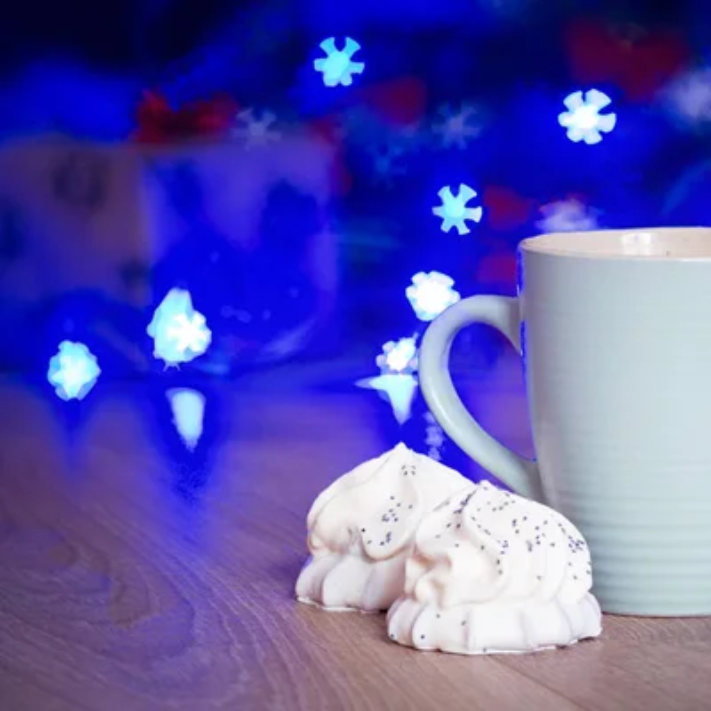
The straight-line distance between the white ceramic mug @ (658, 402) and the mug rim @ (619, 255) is 5.3 cm.
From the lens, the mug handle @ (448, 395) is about 82.3 cm away.
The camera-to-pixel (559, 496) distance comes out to 79.3 cm.
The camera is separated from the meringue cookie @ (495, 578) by 74.5 cm.
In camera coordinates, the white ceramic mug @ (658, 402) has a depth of 76.8 cm.
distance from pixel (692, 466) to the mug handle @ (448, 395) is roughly 8.9 cm
